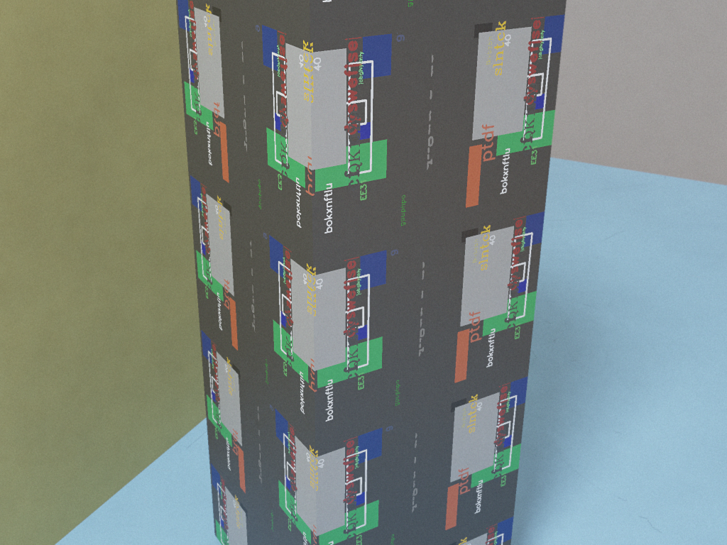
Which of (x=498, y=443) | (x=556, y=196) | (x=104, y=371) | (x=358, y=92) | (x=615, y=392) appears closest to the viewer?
(x=358, y=92)

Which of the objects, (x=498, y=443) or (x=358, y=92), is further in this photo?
(x=498, y=443)

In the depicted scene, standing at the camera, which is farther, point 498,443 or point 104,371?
point 104,371

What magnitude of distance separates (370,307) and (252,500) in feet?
0.296

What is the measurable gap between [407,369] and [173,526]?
5.33 inches

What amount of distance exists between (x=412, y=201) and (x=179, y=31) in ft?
0.272

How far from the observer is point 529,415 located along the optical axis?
1.286ft

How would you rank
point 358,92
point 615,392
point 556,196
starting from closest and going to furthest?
point 358,92 → point 615,392 → point 556,196

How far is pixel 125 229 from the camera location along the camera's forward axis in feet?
1.038

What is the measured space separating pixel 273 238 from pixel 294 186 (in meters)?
0.021

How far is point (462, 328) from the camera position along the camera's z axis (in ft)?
0.795

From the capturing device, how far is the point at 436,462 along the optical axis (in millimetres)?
257

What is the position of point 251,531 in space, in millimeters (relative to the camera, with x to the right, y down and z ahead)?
(-35, 80, 287)

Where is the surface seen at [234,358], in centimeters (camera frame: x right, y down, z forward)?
(-3.7, 2.4, 26.6)

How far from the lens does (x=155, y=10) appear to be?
30.7 centimetres

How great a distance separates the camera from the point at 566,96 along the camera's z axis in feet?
11.413

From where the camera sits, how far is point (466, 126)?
0.218 m

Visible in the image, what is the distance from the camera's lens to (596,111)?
11.203 ft

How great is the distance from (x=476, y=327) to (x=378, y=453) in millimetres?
42

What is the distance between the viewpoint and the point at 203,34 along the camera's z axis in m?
0.234

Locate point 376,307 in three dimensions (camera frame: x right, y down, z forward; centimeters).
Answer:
(0.3, 0.8, 22.4)
